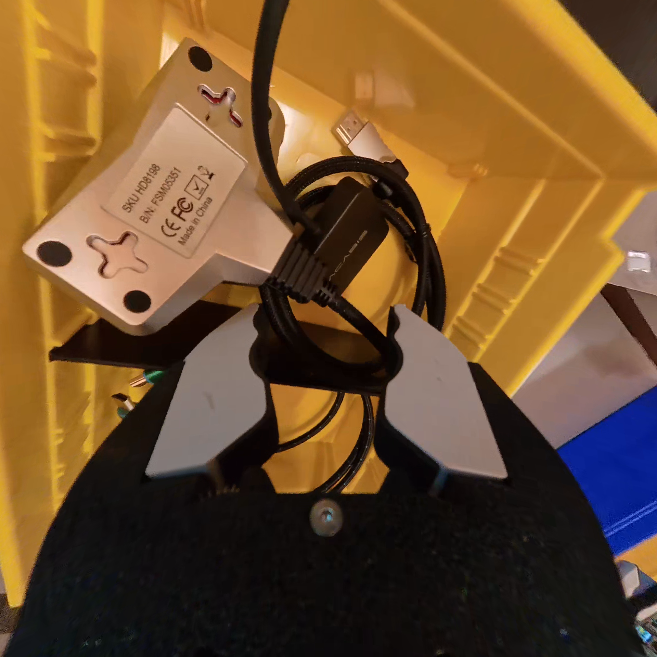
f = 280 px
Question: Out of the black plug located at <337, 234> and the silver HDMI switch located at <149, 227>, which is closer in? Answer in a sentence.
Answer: Of the black plug located at <337, 234> and the silver HDMI switch located at <149, 227>, the shallower in depth is the silver HDMI switch.

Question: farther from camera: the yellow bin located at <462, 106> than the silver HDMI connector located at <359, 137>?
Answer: No.

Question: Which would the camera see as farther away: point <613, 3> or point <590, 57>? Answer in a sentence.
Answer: Between point <613, 3> and point <590, 57>, the one lying at greater depth is point <613, 3>.

